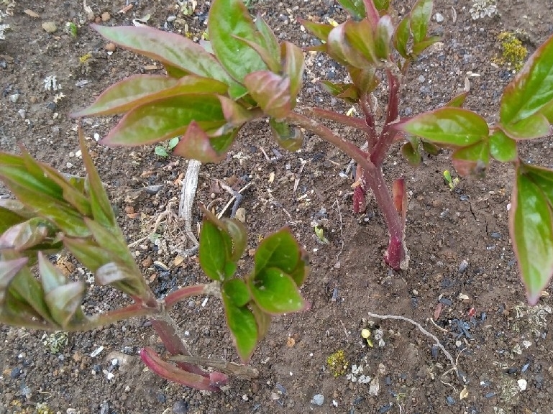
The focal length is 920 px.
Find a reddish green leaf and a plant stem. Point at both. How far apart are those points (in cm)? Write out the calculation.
Reddish green leaf: pixel (147, 92), depth: about 42.1 cm
Plant stem: pixel (328, 136), depth: about 46.5 cm
Difference in the image plane: about 8.3 cm
Depth difference = 46.5 - 42.1 = 4.4 cm
Distance = sqrt(difference in the image plane^2 + depth difference^2) = sqrt(8.3^2 + 4.4^2) = 9.4 cm
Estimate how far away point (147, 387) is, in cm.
58.3
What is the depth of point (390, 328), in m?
0.61
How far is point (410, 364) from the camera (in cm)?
59.5
